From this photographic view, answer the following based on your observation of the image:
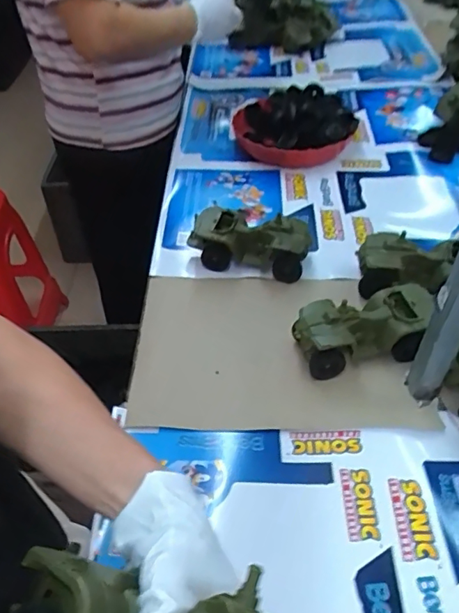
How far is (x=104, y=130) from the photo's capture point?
1.019 meters

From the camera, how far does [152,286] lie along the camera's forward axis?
0.811 meters

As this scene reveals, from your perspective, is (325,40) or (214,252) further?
(325,40)

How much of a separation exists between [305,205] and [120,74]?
0.429 meters

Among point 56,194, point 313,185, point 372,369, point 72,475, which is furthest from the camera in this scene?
point 56,194

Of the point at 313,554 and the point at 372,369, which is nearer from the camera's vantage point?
the point at 313,554

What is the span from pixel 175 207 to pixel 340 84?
24.34 inches

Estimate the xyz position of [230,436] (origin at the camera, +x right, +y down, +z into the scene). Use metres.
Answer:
(0.001, 0.155, 0.592)

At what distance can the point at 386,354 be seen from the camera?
2.211ft

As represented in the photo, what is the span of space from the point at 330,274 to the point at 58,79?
63.8cm

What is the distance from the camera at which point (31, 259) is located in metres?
1.602

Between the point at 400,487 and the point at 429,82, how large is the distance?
1.125 metres

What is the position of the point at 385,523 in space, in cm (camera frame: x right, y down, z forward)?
(16.1, 22.4, 51.4)

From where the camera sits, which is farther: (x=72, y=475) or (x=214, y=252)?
(x=214, y=252)

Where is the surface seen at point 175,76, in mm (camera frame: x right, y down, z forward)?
(-111, -455, 1065)

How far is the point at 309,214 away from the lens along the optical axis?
903 mm

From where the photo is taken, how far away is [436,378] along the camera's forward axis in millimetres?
615

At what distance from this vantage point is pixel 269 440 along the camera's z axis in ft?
1.914

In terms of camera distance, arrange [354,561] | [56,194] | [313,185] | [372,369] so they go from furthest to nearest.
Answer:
1. [56,194]
2. [313,185]
3. [372,369]
4. [354,561]

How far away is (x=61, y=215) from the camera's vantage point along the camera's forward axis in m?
1.675

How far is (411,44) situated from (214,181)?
75.5 cm

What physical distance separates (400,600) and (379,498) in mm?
99

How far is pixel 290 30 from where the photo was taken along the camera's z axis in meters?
1.411
